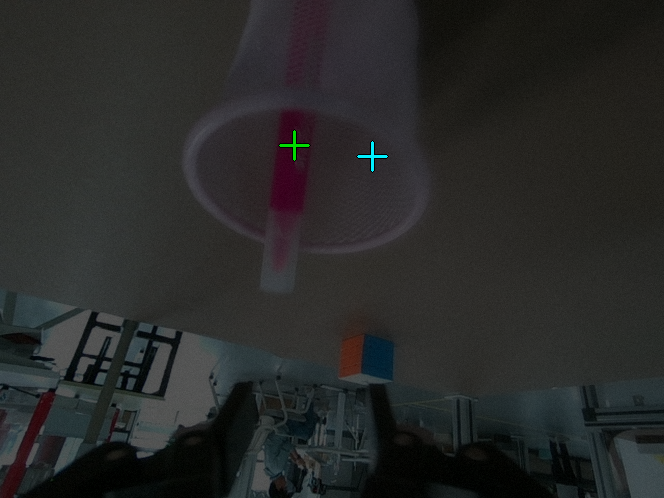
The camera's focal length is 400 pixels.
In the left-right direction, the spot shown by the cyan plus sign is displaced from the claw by 1.1 inches right.
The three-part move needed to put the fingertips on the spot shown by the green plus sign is 0.1 inches left, 4.0 inches up and 0.6 inches back.
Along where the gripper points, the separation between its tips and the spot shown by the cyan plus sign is 1.3 inches.
